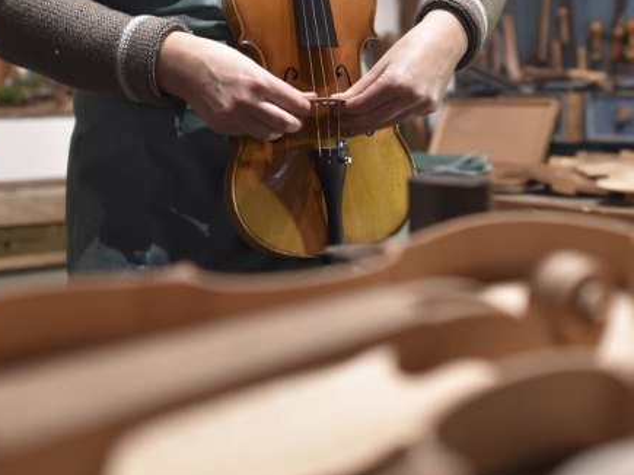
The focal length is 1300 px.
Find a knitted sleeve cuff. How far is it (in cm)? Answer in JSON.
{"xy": [145, 56], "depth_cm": 138.6}
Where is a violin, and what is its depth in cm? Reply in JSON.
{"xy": [311, 53], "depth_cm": 155.1}
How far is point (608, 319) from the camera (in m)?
0.892
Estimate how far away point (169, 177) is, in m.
1.523
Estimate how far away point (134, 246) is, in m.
1.507
